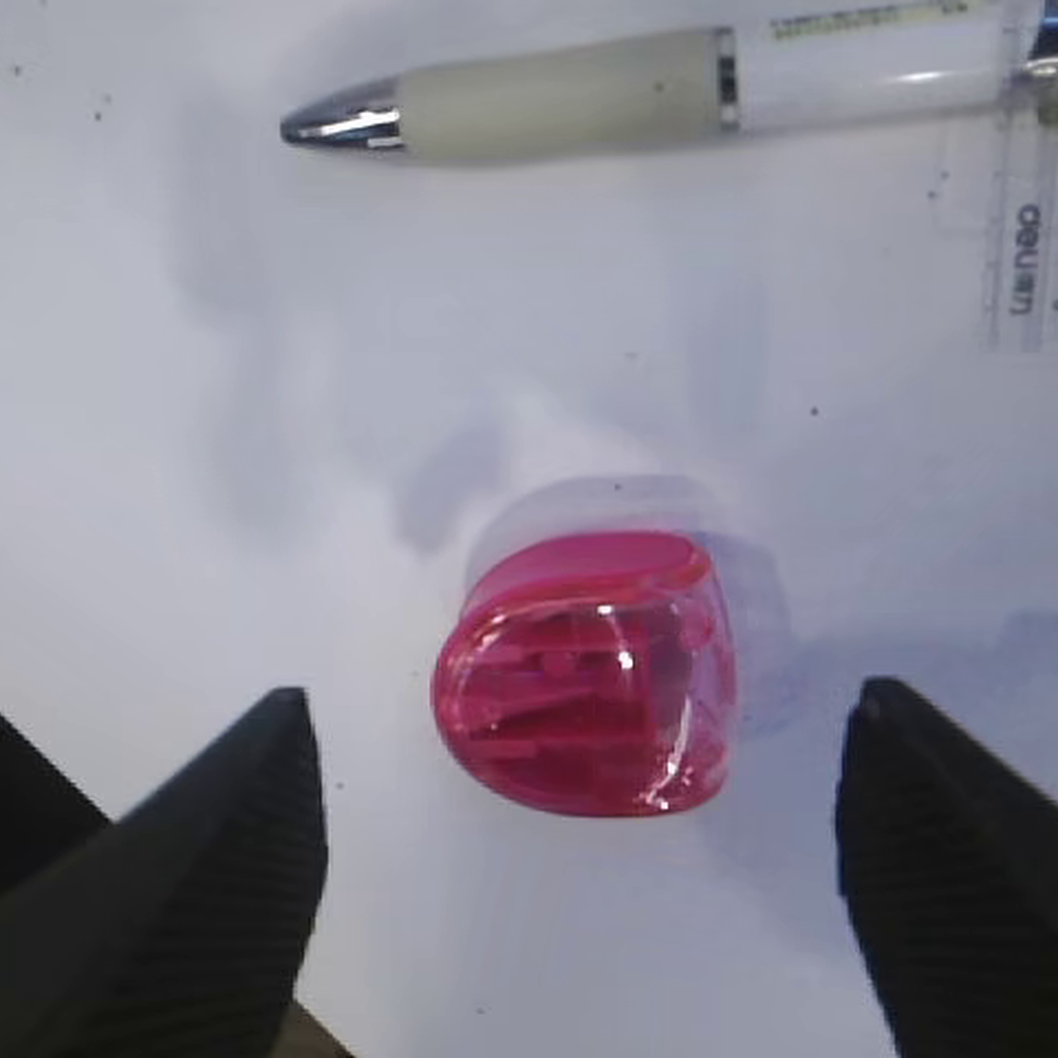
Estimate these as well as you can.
Width of the pink pencil sharpener please.
[A] 4 cm
[B] 3 cm
[A] 4 cm
How far would I have to move to get from the white pen at (649, 89) to the pink pencil sharpener at (594, 671) in a straight line?
[A] 14 cm
[B] 7 cm
[B] 7 cm
From the camera, how far is the pink pencil sharpener?
[A] 7 cm
[B] 14 cm
[C] 3 cm
[D] 1 cm
[B] 14 cm
